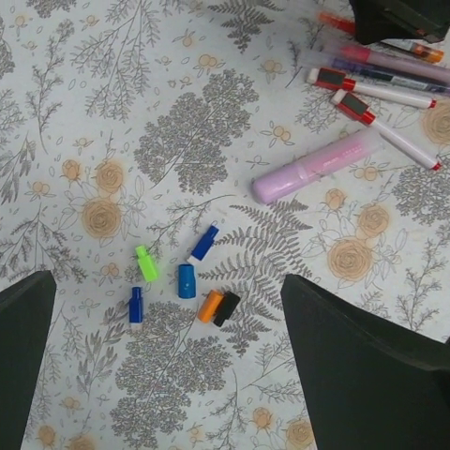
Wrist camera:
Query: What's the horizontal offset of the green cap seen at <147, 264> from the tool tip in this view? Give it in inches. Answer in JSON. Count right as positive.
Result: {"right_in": -0.9}
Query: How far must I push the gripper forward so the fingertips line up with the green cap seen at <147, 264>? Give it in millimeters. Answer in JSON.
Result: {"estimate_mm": 138}
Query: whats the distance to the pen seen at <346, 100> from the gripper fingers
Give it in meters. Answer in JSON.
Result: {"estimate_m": 0.285}
